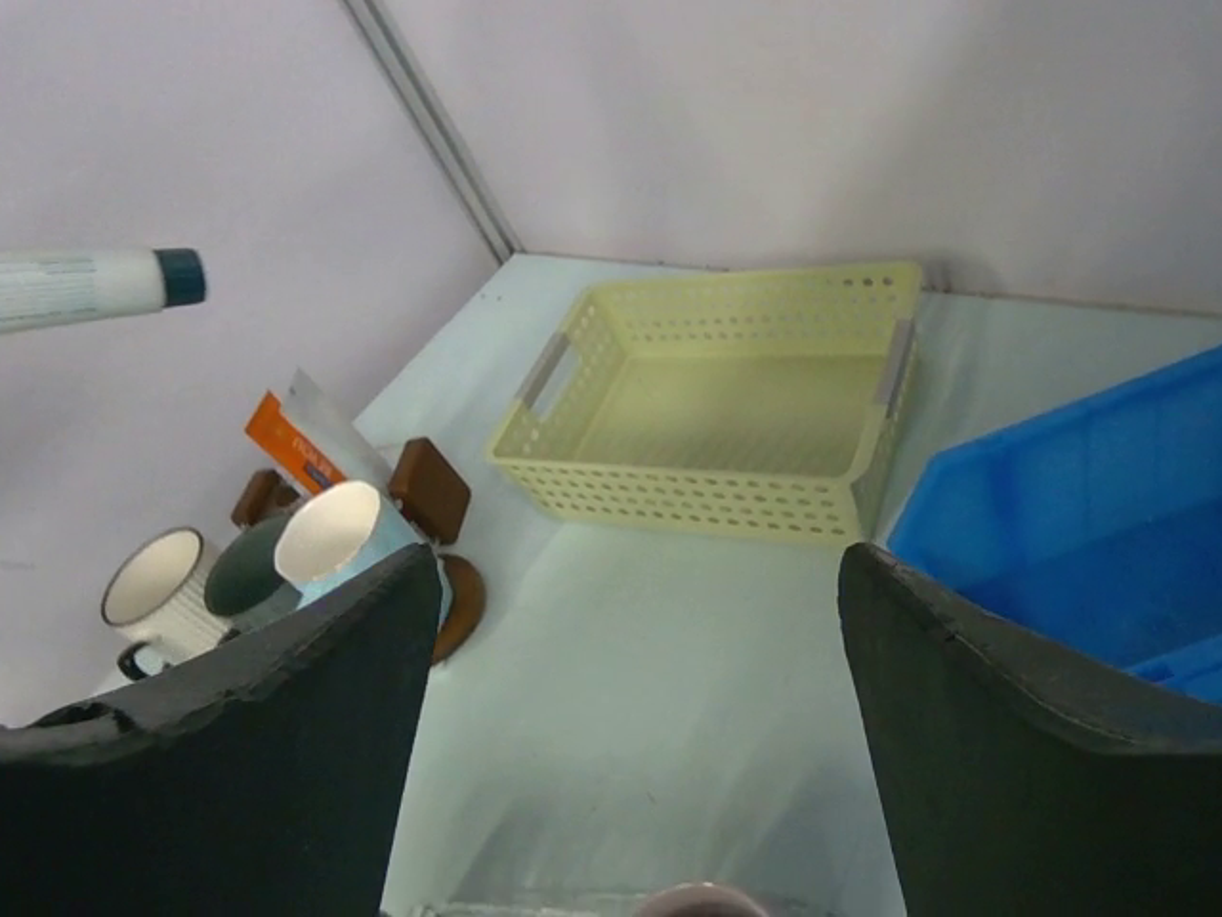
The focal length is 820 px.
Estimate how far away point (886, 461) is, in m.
0.553
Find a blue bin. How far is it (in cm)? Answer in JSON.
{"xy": [1201, 505], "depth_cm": 46.7}
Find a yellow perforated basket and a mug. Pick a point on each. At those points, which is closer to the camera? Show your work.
Yellow perforated basket: pixel (701, 419), depth ≈ 68.0 cm
Mug: pixel (348, 530), depth ≈ 56.1 cm
Comparison: 56.1 < 68.0
Closer: mug
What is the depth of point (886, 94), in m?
0.600
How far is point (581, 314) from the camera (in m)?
0.719
